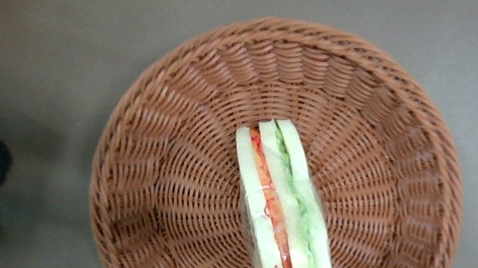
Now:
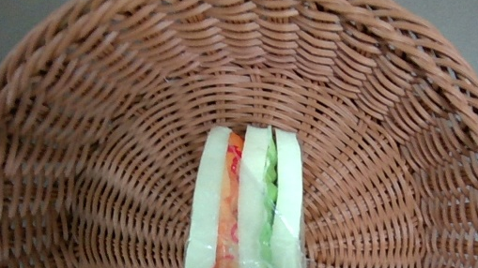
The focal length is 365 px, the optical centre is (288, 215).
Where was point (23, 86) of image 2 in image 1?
[121, 133]
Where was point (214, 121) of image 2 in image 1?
[235, 125]
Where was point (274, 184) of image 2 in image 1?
[285, 152]
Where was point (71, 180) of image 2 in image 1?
[152, 187]
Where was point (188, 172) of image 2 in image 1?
[226, 163]
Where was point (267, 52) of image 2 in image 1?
[259, 72]
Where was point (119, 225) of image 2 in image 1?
[189, 209]
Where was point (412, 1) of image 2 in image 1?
[346, 12]
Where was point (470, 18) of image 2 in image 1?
[387, 13]
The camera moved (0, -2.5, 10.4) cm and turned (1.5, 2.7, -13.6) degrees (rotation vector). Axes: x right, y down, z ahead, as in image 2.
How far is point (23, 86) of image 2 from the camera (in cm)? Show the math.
Match in image 1: (121, 133)
Lens distortion: small
Without the rotation = (121, 133) rotated by (-1.5, -2.7, 13.6) degrees = (125, 102)
Parallax in x = 125 - 23 = 102 px
Pixels from centre = 125 - 288 = -163 px
Depth = (focal length * move right - pixels from centre * move ahead) / parallax = (365 * 0 - (-163) * 10.4) / 102 = (0 - (-1695.2)) / 102 = 1695.2 / 102 = 16.6 cm
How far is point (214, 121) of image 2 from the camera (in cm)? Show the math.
Match in image 1: (235, 125)
Lens distortion: small
Without the rotation = (235, 125) rotated by (-1.5, -2.7, 13.6) degrees = (239, 122)
Parallax in x = 239 - 214 = 25 px
Pixels from centre = 239 - 288 = -49 px
Depth = (focal length * move right - pixels from centre * move ahead) / parallax = (365 * 0 - (-49) * 10.4) / 25 = (0 - (-509.6)) / 25 = 509.6 / 25 = 20.4 cm
